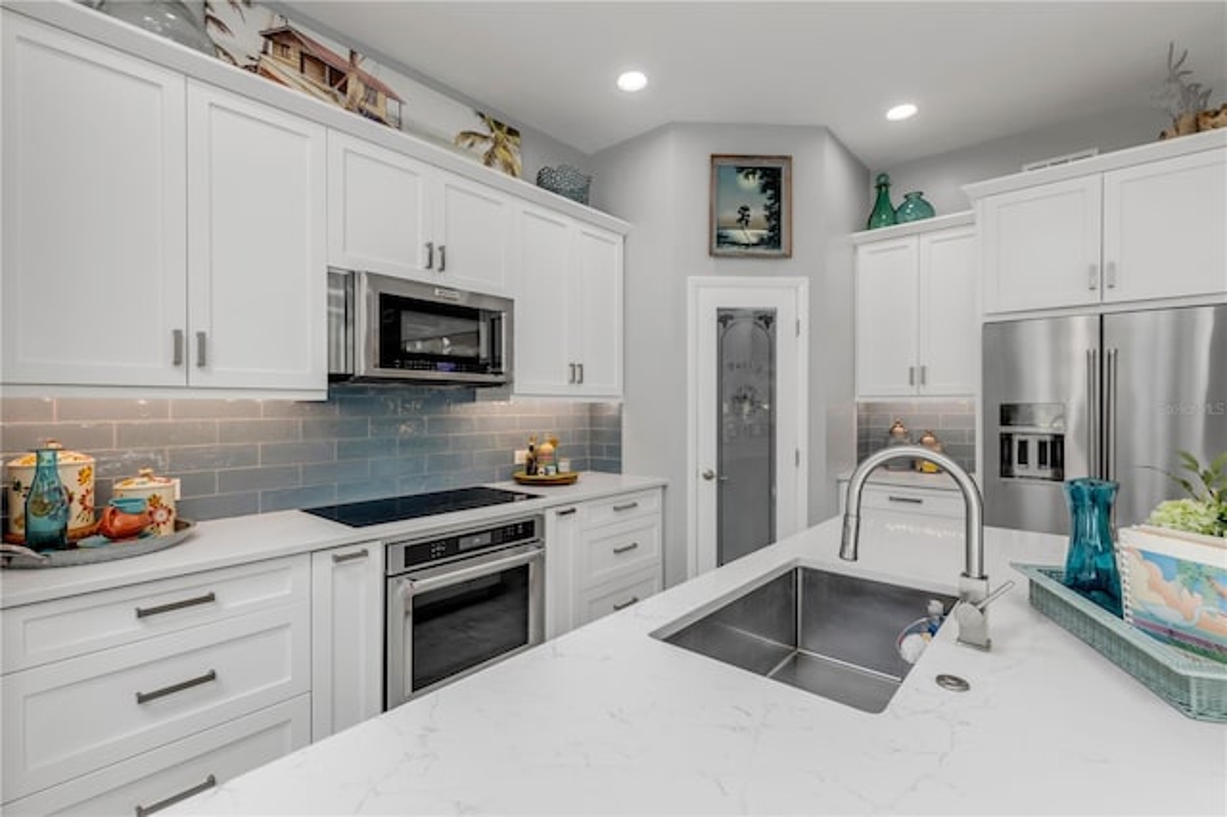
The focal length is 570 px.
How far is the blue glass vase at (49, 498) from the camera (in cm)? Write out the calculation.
Opposite edges: (46, 446), (46, 551)
True span ≈ 27.6 cm
Apparent span = 551 − 446 = 105 px
Distance from the camera = focal length × true span / apparent span = 570 × 27.6 / 105 = 149.8 cm
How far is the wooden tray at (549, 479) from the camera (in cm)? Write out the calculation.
Opposite edges: (513, 479), (578, 479)
True span ≈ 34.4 cm
Apparent span = 578 − 513 = 65 px
Distance from the camera = focal length × true span / apparent span = 570 × 34.4 / 65 = 301.7 cm
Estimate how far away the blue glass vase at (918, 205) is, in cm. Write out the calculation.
Opposite edges: (895, 212), (936, 212)
True span ≈ 24.6 cm
Apparent span = 936 − 895 = 41 px
Distance from the camera = focal length × true span / apparent span = 570 × 24.6 / 41 = 342.0 cm
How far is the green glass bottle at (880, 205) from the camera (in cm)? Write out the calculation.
Opposite edges: (884, 172), (873, 229)
True span ≈ 36.4 cm
Apparent span = √((884 − 873)² + (229 − 172)²) = 58 px
Distance from the camera = focal length × true span / apparent span = 570 × 36.4 / 58 = 357.7 cm
